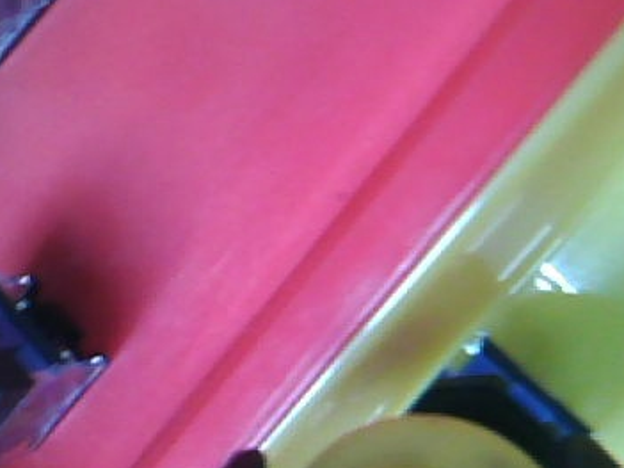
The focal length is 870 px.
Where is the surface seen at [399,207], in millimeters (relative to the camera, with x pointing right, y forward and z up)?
(16, 156, 5)

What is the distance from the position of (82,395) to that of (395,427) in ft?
0.43

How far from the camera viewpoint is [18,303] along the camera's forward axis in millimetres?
207

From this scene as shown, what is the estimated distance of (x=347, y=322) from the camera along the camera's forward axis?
0.16m

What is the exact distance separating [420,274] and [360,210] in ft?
0.06

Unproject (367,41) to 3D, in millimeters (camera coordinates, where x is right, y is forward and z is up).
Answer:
(12, 185, 40)

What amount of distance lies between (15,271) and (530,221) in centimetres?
12.7

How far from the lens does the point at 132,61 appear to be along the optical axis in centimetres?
20.8

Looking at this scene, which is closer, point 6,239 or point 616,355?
point 616,355

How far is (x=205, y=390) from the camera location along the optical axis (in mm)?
189

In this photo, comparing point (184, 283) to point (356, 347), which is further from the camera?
point (184, 283)

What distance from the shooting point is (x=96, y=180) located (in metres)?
0.21

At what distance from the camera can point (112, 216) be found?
0.21 m

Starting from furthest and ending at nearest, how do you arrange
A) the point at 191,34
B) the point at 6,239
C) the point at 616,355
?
the point at 6,239
the point at 191,34
the point at 616,355

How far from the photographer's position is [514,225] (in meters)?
0.17

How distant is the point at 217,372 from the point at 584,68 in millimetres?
99

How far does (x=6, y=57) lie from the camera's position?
0.721ft

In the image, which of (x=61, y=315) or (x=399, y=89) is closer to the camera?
(x=399, y=89)

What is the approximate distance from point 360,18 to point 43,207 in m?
0.09

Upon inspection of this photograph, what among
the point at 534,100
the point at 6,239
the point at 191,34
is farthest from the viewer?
the point at 6,239

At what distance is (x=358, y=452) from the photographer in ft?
0.34

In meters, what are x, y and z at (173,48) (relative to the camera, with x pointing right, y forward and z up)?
(-0.031, 0.204, 0.041)

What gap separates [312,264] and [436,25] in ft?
0.18
